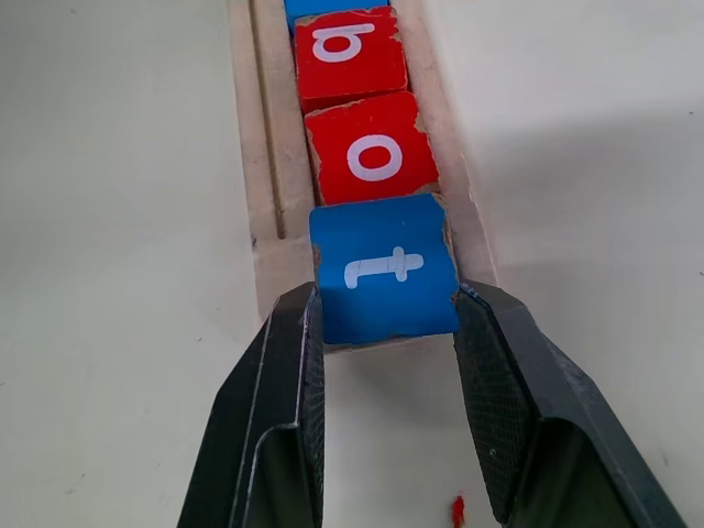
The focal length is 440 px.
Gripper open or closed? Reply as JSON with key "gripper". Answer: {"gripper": "open"}
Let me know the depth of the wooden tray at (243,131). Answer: 13.1 cm
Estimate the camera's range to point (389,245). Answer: 9.7 cm
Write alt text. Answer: Black gripper fingers straddle a blue letter block at the end of a row in a wooden holder.
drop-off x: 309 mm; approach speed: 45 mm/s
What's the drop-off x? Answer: The drop-off x is 309 mm.
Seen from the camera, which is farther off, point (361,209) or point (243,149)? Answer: Point (243,149)
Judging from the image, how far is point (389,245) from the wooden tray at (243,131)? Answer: 6.4 cm
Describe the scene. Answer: A row of red and blue letter blocks sits in a pale wooden holder on a whitish surface. Two black gripper fingers reach in from the bottom, on either side of the nearest blue block. The blocks have white letters and worn, chipped edges.
